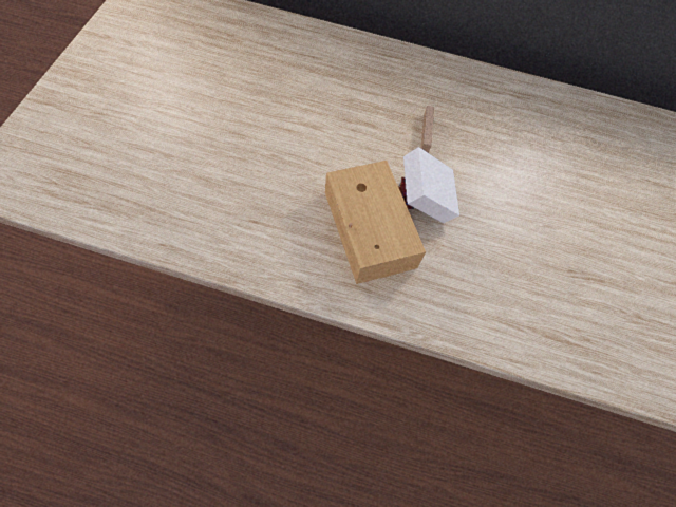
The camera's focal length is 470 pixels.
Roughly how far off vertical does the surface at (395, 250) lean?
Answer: 90°.
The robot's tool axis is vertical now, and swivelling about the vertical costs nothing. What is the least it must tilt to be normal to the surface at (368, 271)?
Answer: 89°.
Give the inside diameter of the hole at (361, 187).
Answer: 2 cm.
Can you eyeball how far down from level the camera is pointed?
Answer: 63°.
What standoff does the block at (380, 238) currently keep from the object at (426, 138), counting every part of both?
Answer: 12 cm.
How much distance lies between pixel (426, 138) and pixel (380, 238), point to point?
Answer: 29 cm.
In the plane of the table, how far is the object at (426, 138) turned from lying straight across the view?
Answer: 82°.
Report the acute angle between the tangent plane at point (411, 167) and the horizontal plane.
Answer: 52°.
